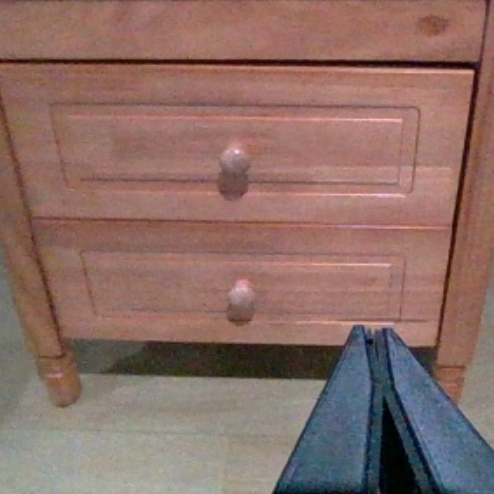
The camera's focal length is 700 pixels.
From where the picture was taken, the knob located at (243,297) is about 26.2 inches away.
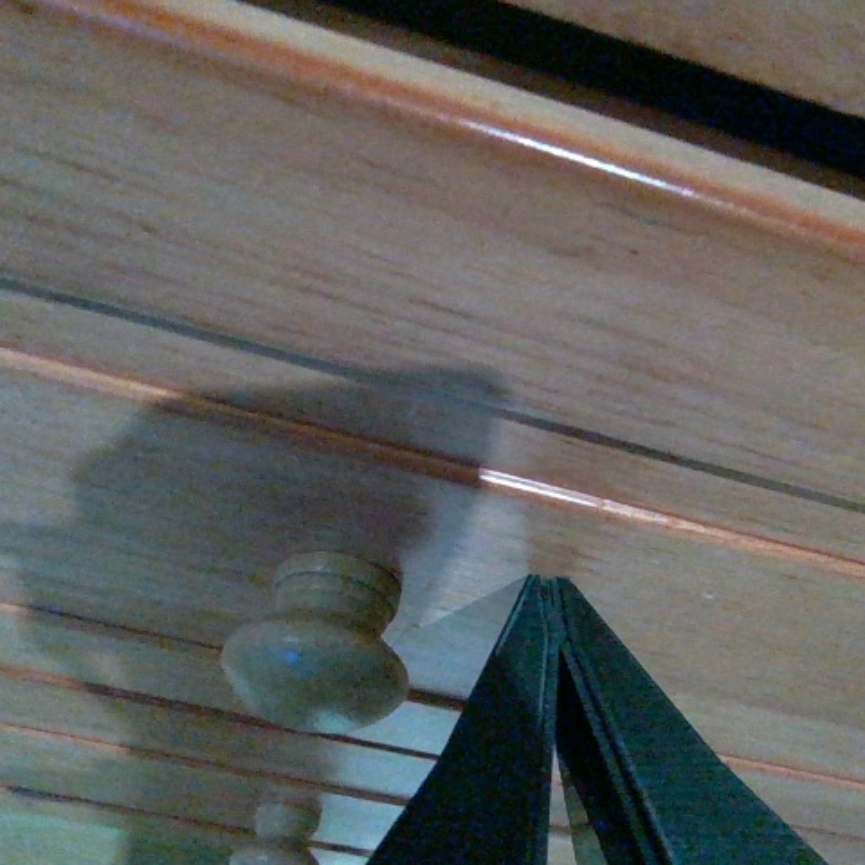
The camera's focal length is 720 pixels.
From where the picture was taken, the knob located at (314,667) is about 3.5 inches away.
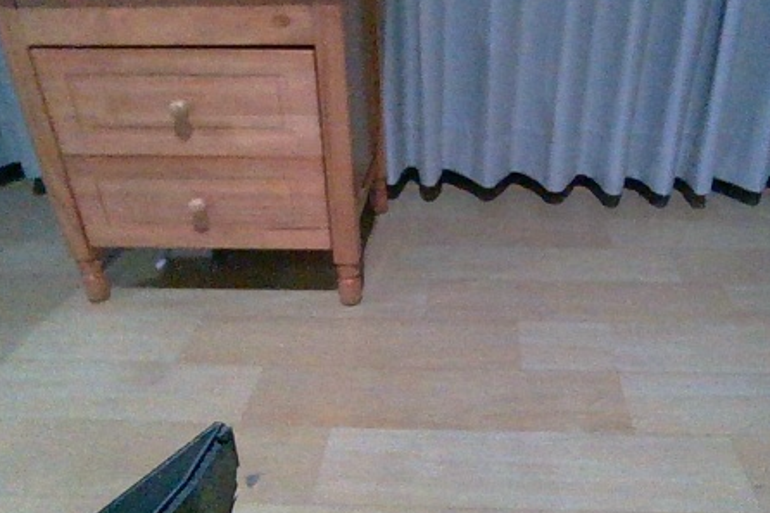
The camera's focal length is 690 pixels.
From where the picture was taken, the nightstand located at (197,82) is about 35.4 inches away.
